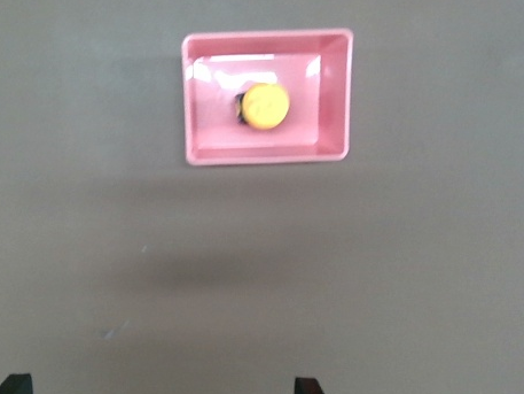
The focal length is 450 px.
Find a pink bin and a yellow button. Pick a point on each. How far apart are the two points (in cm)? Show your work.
Pink bin: pixel (310, 61), depth ~ 44.5 cm
Yellow button: pixel (264, 105), depth ~ 37.6 cm
Offset across the image ~ 8.5 cm
Depth offset = 44.5 - 37.6 = 6.9 cm
Distance = sqrt(offset across the image**2 + depth offset**2) = sqrt(8.5**2 + 6.9**2) = 10.9 cm
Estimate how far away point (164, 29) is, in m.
0.44
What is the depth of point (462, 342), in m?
0.52
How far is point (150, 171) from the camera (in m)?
0.47
